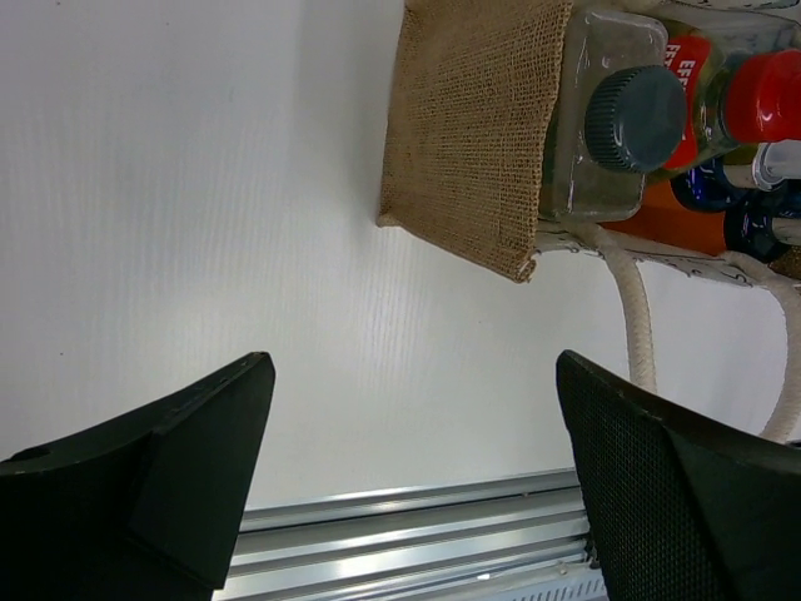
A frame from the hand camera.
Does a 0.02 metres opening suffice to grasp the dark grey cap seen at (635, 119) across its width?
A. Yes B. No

B

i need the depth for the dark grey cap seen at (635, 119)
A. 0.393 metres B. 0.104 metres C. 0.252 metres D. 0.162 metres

D

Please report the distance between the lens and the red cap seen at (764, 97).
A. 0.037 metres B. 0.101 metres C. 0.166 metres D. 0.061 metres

C

